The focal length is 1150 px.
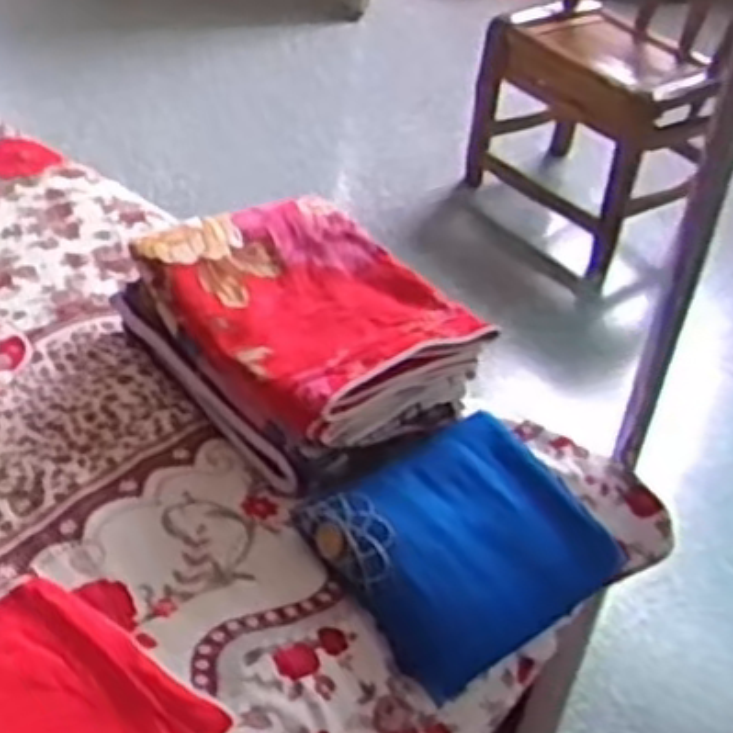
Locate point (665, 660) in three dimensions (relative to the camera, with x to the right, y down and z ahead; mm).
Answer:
(320, 315, 1264)

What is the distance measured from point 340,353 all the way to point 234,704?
230mm

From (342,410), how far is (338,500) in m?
0.06

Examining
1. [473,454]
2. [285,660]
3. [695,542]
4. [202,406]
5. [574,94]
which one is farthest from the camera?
[574,94]

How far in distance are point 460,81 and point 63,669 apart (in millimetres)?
1654

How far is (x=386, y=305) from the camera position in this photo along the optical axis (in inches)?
31.04

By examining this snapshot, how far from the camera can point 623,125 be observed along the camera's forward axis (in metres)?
1.67

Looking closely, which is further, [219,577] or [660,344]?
[660,344]

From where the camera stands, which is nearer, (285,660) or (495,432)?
(285,660)

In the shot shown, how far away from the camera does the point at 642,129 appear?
165.2 centimetres

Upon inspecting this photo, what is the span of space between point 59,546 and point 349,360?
0.21 m

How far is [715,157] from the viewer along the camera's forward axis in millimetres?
698

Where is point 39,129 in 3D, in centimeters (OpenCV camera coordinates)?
(-55.5, -40.2, 192.1)

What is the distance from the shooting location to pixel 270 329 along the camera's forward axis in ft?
2.48

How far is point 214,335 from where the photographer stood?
0.76 metres

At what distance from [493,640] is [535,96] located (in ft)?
4.12

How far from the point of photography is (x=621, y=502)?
2.604ft

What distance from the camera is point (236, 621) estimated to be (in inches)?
25.95

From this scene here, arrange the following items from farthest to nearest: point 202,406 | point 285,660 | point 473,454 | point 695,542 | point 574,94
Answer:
point 574,94
point 695,542
point 202,406
point 473,454
point 285,660

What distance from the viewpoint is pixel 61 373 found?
2.686ft

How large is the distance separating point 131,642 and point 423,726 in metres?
0.17

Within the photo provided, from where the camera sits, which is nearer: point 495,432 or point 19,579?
point 19,579

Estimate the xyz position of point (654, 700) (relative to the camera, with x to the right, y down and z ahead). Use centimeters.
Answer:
(30.0, 34.9, 123.1)
